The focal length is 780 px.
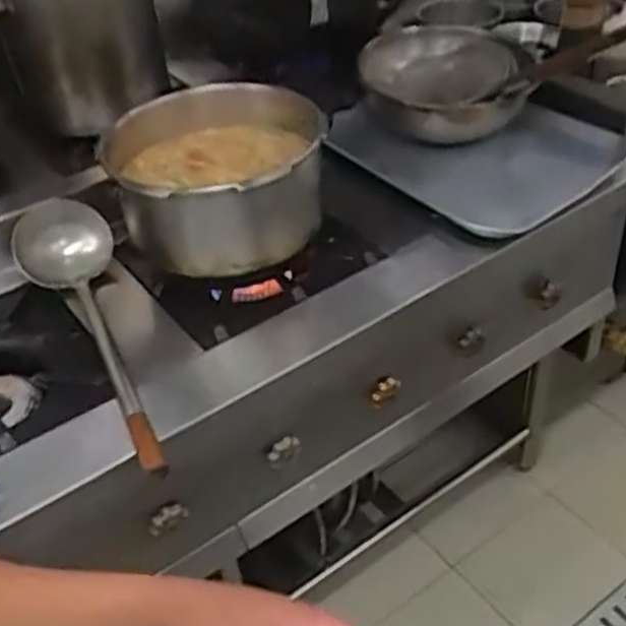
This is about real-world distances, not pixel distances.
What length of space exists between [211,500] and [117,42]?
71.8 centimetres

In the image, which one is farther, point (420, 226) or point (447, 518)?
point (447, 518)

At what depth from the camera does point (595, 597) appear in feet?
5.425

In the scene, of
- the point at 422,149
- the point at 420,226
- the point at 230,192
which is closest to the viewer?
the point at 230,192

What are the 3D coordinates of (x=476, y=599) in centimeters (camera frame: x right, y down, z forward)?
(34.6, 60.7, 160.7)

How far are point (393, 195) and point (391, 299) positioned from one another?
155 mm

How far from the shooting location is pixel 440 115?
122.8 centimetres

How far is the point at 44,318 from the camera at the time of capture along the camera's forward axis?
1.065m

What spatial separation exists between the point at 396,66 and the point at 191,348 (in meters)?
0.659

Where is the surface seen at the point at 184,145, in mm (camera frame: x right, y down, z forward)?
(-179, -233, 1110)

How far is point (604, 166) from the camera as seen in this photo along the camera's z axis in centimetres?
125.3

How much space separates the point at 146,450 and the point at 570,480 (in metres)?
1.309

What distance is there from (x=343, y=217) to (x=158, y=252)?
33.2cm

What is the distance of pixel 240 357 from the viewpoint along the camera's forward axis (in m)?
1.187

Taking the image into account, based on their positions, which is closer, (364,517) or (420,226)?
(420,226)

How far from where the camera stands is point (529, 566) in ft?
5.668

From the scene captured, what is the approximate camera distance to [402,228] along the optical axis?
1.164m

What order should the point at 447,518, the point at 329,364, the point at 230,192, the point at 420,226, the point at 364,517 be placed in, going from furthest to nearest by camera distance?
1. the point at 447,518
2. the point at 364,517
3. the point at 420,226
4. the point at 329,364
5. the point at 230,192

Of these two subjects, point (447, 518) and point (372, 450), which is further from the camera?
point (447, 518)

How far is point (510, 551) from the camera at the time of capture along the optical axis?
1.760m

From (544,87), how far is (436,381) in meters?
0.504

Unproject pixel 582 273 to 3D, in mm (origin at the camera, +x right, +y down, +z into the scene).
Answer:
(500, -73, 1425)

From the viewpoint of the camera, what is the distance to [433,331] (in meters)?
1.168
